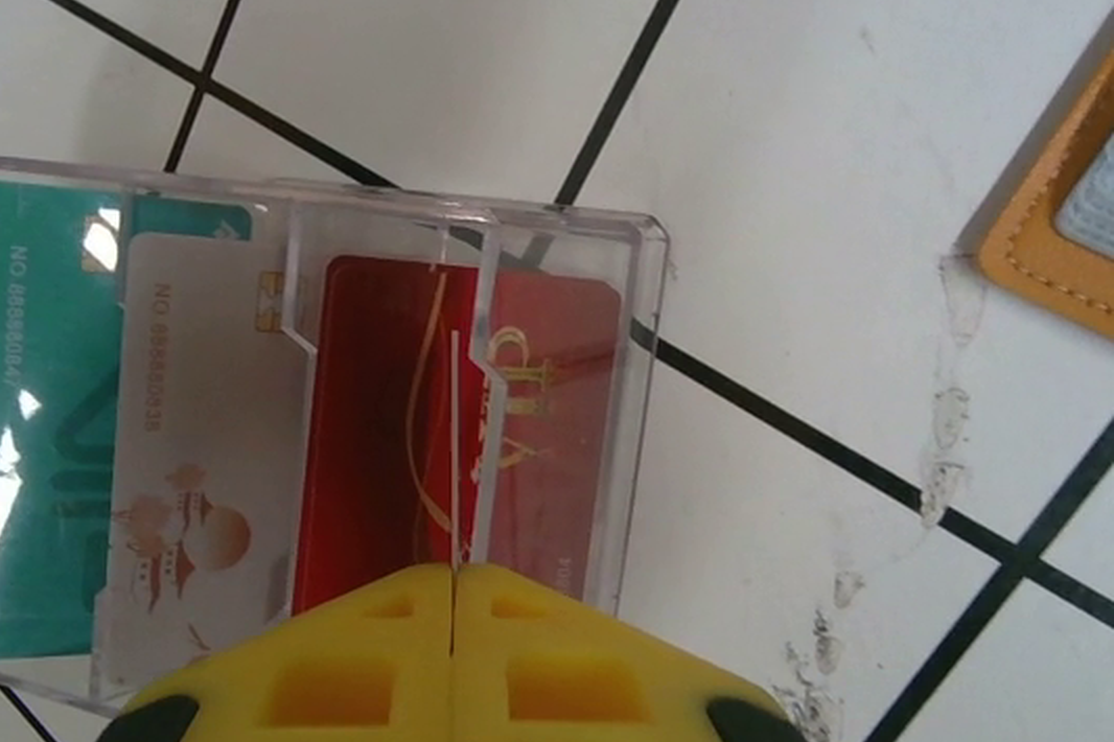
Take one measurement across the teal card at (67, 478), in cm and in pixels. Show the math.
Real size ≈ 9.2 cm
Edge pixels: (51, 655), (94, 191)
Apparent size = sqrt((94 - 51)^2 + (655 - 191)^2) = 466 px
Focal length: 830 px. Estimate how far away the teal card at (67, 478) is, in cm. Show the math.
Depth = focal length * real size / apparent size = 830 * 9.2 / 466 = 16.4 cm
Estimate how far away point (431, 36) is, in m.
0.18
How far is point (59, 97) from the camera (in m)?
0.23
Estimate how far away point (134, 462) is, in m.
0.15
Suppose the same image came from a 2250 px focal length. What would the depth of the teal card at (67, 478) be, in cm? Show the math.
Depth = focal length * real size / apparent size = 2250 * 9.2 / 466 = 44.4 cm
